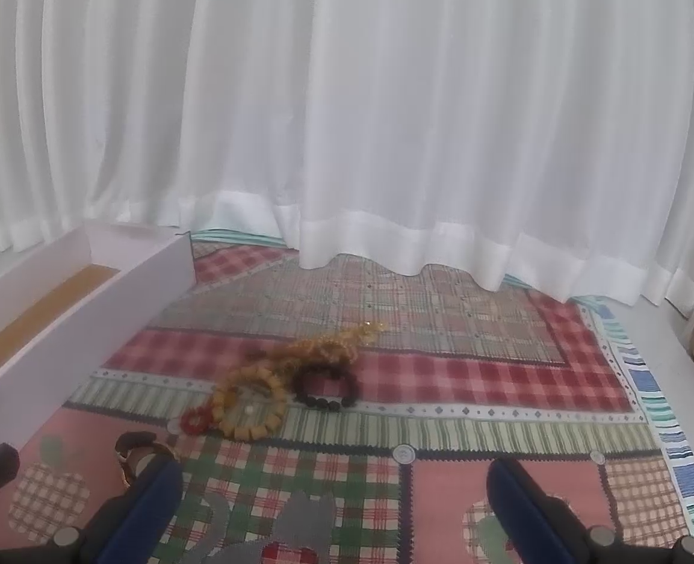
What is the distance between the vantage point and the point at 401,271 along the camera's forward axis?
0.659 metres

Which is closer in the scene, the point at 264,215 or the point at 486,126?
the point at 486,126

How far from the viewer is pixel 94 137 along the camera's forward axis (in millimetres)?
650

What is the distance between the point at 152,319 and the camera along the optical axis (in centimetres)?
51.1

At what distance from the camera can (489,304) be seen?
598mm

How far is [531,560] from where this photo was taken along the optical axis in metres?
0.068

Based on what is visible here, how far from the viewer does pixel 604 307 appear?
2.084 feet

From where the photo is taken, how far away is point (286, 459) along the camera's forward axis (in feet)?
1.075

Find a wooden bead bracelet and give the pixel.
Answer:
[250, 404]

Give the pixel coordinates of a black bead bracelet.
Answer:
[328,386]

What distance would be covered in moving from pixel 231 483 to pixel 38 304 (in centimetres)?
55.6

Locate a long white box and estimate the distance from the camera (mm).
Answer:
[57,353], 340 mm

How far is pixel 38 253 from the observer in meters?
0.522

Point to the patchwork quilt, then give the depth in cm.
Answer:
[460,365], 46.3 cm

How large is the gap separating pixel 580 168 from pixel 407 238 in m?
0.351

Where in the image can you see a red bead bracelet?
(195,421)

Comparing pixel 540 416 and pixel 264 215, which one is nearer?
pixel 540 416

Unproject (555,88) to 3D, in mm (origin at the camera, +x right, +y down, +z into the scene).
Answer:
(345, -342, 487)

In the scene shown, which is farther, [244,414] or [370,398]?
[370,398]

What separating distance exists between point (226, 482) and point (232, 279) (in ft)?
1.263

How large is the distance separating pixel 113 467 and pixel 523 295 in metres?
0.693

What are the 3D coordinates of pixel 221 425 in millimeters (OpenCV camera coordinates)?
(-130, 144, 344)
